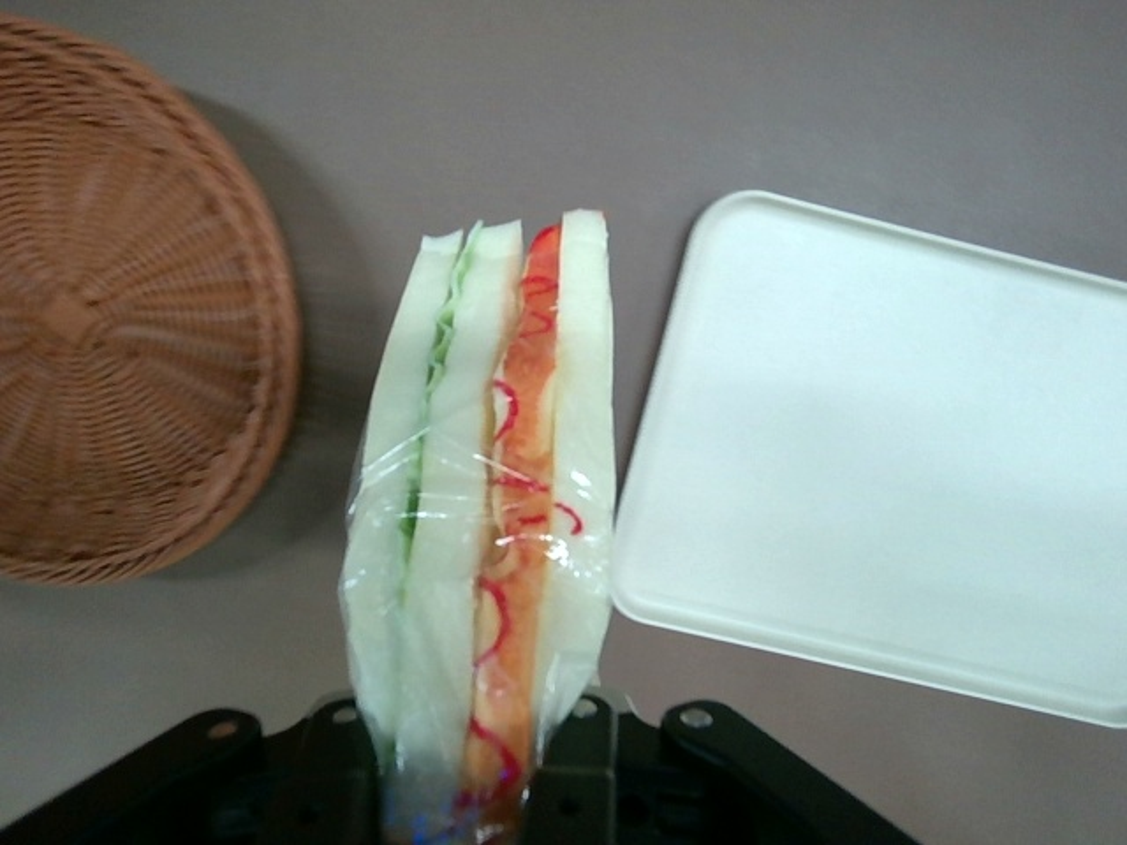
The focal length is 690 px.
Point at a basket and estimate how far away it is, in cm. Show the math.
Location: (125, 351)
Opposite edges: (150, 74), (150, 571)
Apparent size = 571 - 74 = 497 px
True size ~ 25.7 cm
Depth = focal length * true size / apparent size = 690 * 25.7 / 497 = 35.7 cm
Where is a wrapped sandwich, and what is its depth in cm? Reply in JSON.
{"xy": [486, 511], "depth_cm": 12.8}
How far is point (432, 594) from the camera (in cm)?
12.0
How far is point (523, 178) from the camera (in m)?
0.38
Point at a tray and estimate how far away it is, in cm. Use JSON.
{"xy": [883, 440], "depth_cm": 41.0}
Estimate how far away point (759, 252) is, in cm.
38.8
